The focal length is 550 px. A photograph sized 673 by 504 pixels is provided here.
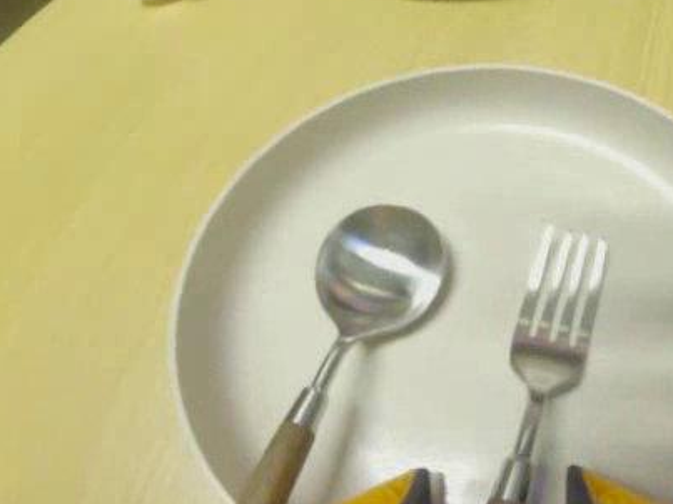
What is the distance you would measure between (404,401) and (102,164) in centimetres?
25.0

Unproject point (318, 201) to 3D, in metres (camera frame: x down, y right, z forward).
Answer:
(-0.024, -0.008, 0.227)

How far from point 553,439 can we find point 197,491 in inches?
5.45

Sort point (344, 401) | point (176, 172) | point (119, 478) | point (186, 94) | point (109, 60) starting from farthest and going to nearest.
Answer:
point (109, 60) > point (186, 94) > point (176, 172) > point (119, 478) > point (344, 401)

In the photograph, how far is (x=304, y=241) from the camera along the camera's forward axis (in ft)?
0.73

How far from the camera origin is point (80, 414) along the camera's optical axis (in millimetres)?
231

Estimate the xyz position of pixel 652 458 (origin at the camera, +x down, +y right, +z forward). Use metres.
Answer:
(0.076, 0.095, 0.140)

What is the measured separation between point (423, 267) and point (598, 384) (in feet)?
0.25

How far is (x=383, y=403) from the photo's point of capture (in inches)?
7.19

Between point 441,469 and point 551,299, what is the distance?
78mm

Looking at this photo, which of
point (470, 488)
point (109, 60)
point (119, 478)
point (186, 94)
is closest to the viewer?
point (470, 488)

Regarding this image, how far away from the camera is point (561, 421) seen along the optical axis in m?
0.16

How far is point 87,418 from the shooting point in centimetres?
22.9

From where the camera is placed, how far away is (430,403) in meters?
0.18

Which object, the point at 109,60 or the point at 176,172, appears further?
the point at 109,60

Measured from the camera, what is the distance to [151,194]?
0.29 meters

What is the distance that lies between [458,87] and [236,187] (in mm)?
103

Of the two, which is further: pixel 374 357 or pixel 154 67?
pixel 154 67

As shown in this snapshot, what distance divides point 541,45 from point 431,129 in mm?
107

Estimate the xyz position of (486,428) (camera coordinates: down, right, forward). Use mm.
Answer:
(67, 47, 167)

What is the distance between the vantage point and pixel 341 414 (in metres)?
0.18

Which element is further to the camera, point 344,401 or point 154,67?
point 154,67

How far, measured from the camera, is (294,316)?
0.21 metres
